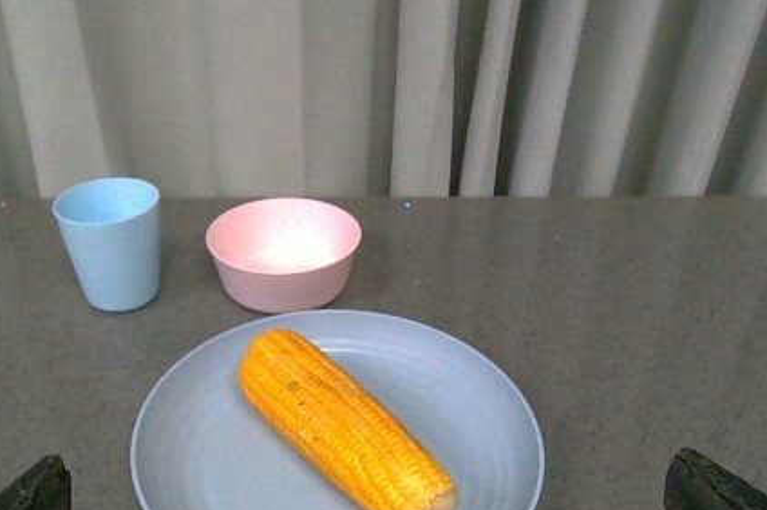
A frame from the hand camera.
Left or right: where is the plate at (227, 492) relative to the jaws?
Left
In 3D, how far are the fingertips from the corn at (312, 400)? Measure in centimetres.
Around 28.8 cm
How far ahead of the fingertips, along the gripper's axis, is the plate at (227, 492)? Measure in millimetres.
Around 212 mm
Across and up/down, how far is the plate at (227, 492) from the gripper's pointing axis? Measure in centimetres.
Left: 5.2 cm and down: 21.1 cm
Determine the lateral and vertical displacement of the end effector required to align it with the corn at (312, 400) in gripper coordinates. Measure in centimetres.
Left: 0.6 cm and down: 16.6 cm
